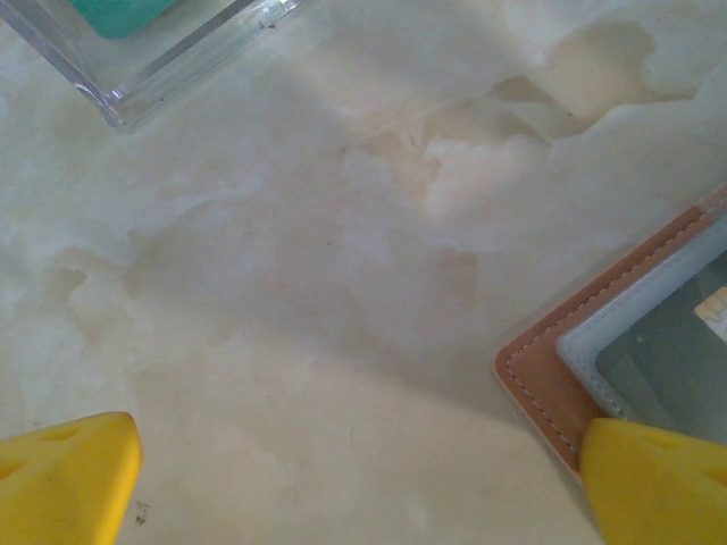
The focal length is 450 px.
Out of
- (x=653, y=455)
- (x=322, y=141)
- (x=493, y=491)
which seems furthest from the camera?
(x=322, y=141)

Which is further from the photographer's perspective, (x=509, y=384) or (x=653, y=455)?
(x=509, y=384)

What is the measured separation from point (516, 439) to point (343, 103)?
9.5 cm

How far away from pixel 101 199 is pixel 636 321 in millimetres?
140

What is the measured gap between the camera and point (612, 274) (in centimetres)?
10.0

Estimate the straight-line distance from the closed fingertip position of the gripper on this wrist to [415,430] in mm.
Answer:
16

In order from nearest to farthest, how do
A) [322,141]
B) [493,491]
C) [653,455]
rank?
[653,455] → [493,491] → [322,141]

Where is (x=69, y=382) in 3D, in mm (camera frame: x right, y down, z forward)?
(-78, 29, 120)

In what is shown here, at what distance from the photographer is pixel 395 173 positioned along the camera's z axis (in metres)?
0.12

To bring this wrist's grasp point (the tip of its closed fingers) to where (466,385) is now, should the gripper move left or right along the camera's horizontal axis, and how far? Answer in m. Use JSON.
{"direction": "right", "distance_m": 0.025}

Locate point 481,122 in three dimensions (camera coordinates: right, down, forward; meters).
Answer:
(0.032, -0.039, 0.113)

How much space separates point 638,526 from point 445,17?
0.408 feet

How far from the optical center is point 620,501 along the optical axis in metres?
0.08

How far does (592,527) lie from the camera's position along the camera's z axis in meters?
0.09

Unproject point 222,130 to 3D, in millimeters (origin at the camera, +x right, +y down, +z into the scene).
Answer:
(-38, -41, 126)

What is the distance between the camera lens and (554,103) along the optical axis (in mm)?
111

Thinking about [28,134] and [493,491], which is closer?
[493,491]

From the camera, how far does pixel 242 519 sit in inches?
4.19

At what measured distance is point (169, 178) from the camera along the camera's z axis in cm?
12.6

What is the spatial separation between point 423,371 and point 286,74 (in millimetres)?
89

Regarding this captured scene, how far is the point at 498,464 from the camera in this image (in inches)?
3.90

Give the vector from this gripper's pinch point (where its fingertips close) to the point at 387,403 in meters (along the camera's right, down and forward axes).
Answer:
(0.007, -0.004, 0.012)

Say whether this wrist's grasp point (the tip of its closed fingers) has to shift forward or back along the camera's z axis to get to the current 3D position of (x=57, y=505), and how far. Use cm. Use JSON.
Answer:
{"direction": "back", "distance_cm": 2.3}

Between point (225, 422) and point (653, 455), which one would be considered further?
point (225, 422)

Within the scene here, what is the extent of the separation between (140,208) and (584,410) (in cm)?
12.4

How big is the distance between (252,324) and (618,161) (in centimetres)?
9.8

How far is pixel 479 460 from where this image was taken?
0.10 m
